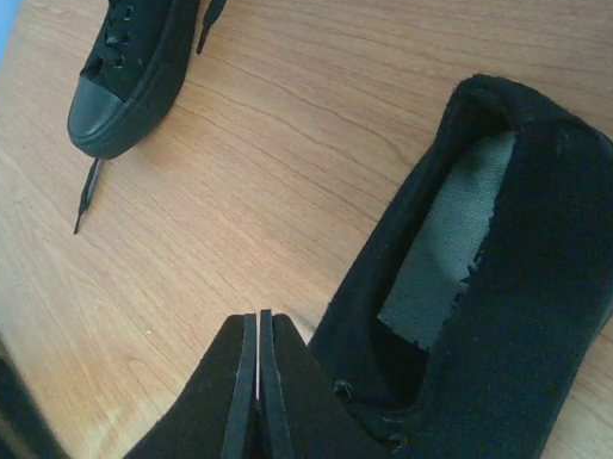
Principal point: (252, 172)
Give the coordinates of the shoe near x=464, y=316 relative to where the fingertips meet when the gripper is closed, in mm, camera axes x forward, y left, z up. [33, -58, -6]
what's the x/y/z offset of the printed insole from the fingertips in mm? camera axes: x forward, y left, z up [70, -62, -5]
